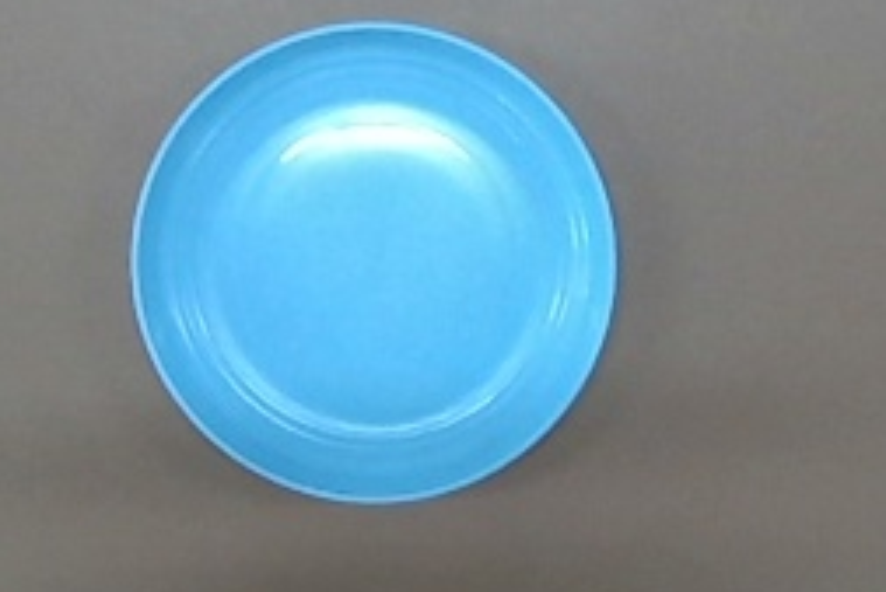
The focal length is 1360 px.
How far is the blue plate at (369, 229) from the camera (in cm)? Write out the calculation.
Actual size ≈ 19.6 cm
Edges: (134, 264), (614, 264)
Apparent size = 614 − 134 = 480 px
Distance from the camera = focal length × actual size / apparent size = 1360 × 19.6 / 480 = 55.5 cm
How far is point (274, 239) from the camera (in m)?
0.568
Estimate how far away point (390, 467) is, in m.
0.567
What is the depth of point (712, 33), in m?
0.569
